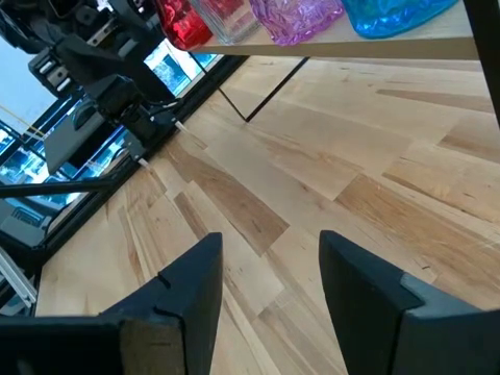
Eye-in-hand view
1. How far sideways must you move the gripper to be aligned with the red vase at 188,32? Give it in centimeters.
left by 7.3cm
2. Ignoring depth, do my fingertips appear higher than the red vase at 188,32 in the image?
no
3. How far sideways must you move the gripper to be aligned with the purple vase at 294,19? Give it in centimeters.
right by 2.4cm
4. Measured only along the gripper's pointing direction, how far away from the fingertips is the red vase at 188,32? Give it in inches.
13.4in
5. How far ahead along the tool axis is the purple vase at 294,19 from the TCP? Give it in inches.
5.9in
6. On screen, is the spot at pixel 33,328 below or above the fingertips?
below
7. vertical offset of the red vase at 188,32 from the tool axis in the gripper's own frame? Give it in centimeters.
up by 8.7cm
